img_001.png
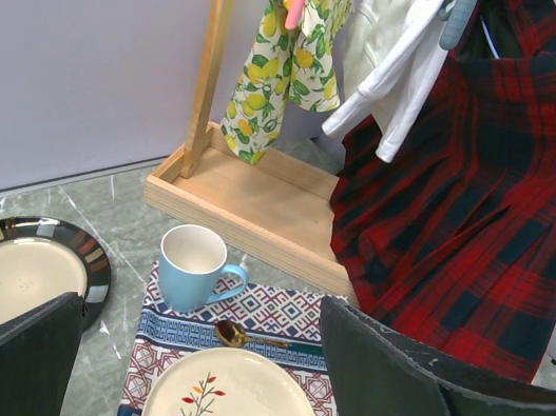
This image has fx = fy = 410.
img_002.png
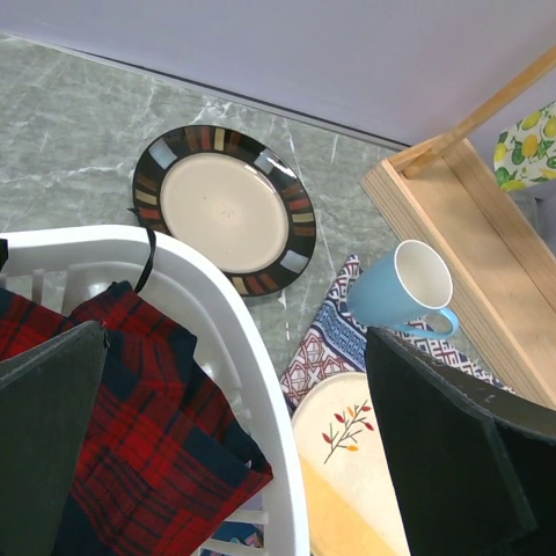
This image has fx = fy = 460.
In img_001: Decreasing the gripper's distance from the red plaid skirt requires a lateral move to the right.
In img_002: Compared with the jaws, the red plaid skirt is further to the left in the image.
